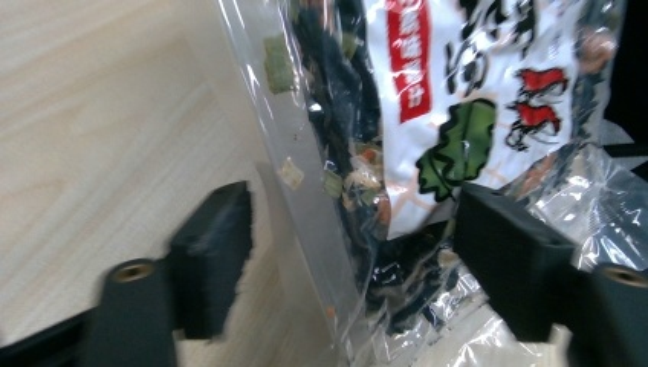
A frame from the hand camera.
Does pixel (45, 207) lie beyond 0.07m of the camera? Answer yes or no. Yes.
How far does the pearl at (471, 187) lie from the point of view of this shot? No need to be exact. Pearl not found.
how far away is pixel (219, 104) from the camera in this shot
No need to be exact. 0.16m.
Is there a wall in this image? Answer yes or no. No.
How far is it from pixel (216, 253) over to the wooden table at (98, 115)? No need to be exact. 0.11m.
